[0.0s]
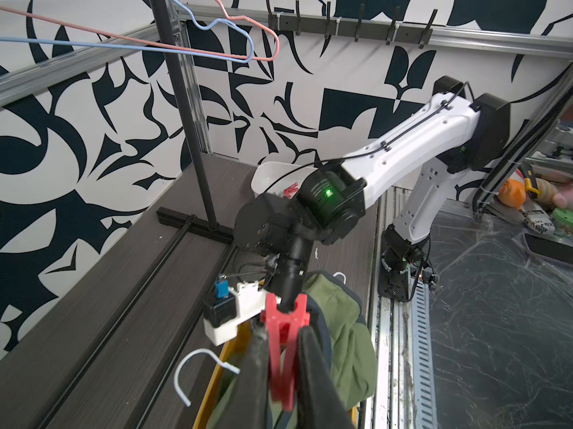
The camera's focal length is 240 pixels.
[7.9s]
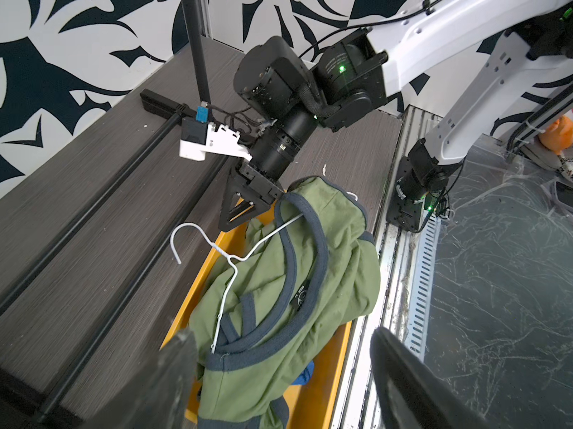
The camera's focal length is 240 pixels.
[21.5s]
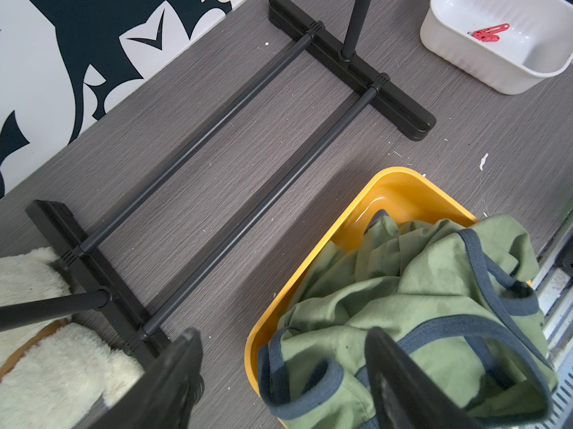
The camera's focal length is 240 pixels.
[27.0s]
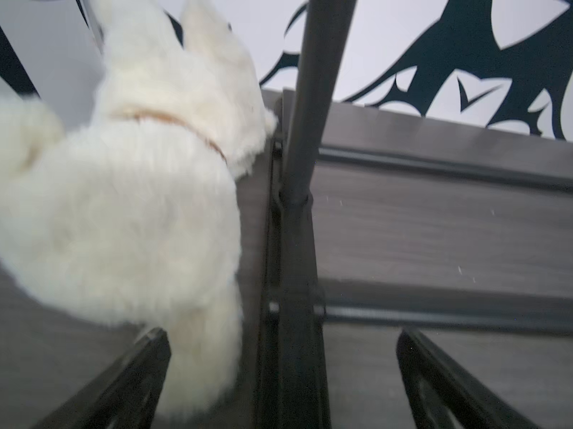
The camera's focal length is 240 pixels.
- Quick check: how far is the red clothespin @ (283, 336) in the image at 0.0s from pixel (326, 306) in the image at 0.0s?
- Approximately 17.0 in.
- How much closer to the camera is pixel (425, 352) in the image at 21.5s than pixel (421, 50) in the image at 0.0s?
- 14.0 in.
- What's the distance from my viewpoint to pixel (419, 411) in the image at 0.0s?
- Approximately 18.6 in.
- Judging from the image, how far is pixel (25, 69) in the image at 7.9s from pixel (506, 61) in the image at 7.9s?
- Approximately 31.2 in.
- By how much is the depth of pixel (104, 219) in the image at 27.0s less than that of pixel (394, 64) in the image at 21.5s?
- 14.8 in.
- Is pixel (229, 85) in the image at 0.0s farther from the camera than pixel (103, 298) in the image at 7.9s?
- Yes.
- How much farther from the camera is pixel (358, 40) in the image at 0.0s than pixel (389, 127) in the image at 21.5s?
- 6.9 in.
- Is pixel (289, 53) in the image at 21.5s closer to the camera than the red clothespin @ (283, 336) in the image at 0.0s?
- No.
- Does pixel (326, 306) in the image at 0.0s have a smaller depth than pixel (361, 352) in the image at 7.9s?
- No.
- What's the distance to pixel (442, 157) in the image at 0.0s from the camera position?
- Approximately 16.3 in.
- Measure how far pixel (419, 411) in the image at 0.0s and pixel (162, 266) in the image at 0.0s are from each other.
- Approximately 25.4 in.
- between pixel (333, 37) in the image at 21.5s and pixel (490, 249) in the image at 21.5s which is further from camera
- Pixel (333, 37) in the image at 21.5s.
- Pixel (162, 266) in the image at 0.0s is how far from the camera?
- Approximately 25.2 in.
